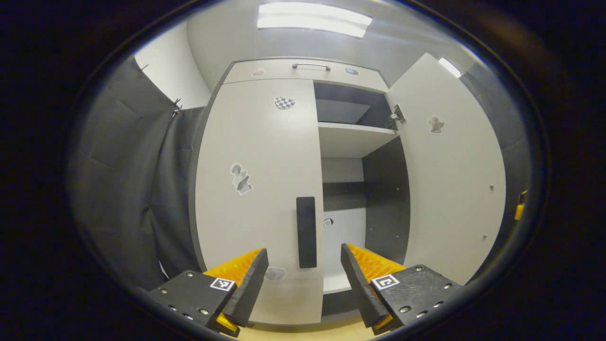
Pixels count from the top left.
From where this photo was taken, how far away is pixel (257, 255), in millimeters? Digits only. 123
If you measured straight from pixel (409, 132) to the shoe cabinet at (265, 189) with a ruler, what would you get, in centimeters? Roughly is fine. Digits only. 38
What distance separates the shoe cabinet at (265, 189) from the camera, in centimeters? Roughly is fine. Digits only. 28
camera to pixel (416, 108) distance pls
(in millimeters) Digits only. 258
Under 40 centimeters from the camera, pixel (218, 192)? Yep
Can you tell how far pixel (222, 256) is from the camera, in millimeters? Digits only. 242
